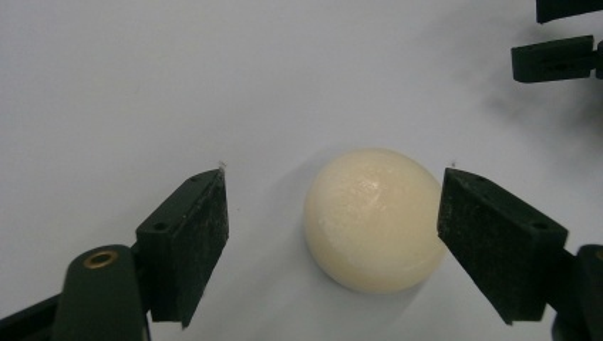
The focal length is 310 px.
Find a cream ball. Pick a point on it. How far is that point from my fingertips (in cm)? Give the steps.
Where the fingertips would meet: at (329, 188), depth ~ 11.2 cm
Cream ball: at (376, 246), depth ~ 12.4 cm
Forward = object depth - fingertip depth = 12.4 - 11.2 = 1.2 cm
Right of the fingertips ~ 2.0 cm
Down from the fingertips ~ 2.4 cm
Straight-line distance = sqrt(forward**2 + right**2 + down**2) = sqrt(1.2**2 + 2.0**2 + 2.4**2) = 3.3 cm
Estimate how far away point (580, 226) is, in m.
0.172
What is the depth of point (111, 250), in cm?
6.6
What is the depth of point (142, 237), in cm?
6.5
